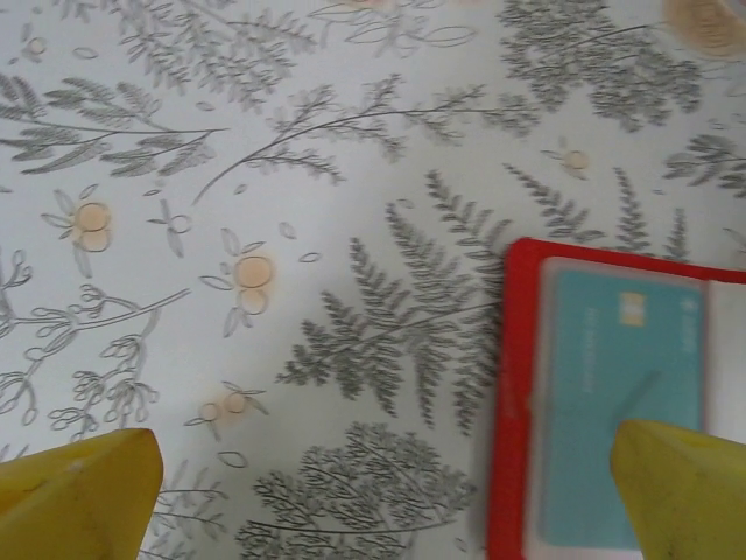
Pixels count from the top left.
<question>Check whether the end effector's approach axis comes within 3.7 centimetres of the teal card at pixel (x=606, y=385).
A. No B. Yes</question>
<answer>A.</answer>
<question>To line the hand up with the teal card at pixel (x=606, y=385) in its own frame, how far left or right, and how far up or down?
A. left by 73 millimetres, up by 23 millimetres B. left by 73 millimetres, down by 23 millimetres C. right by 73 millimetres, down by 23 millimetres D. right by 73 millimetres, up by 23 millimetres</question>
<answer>C.</answer>
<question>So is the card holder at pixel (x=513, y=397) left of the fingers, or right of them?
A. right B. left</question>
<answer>A.</answer>
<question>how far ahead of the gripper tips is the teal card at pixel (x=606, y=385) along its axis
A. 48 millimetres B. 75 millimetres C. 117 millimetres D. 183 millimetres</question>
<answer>A.</answer>
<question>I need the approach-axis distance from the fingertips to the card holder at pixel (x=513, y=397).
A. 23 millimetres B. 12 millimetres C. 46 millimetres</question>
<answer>C.</answer>
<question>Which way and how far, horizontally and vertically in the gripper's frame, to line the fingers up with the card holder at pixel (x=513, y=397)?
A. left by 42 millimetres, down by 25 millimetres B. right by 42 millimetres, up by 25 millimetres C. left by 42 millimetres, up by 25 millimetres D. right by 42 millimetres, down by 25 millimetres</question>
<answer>D.</answer>
